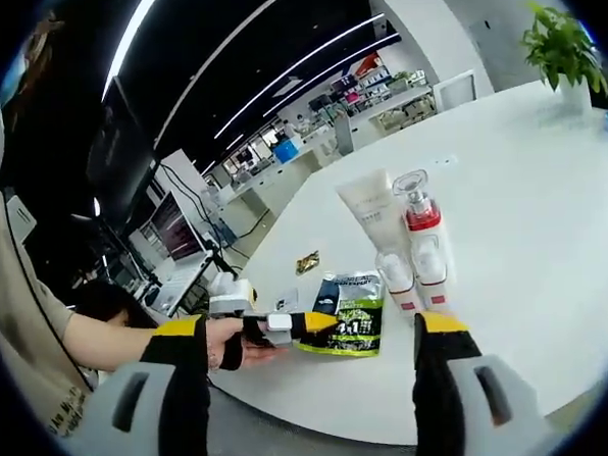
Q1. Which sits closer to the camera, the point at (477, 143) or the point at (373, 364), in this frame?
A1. The point at (373, 364), I think.

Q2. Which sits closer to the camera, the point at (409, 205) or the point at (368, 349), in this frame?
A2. The point at (409, 205), I think.

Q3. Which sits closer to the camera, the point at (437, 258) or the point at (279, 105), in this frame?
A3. The point at (437, 258), I think.

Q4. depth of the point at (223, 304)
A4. The point at (223, 304) sits about 27.8 centimetres away.

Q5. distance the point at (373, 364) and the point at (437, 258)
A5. Best guess: 15.8 centimetres.

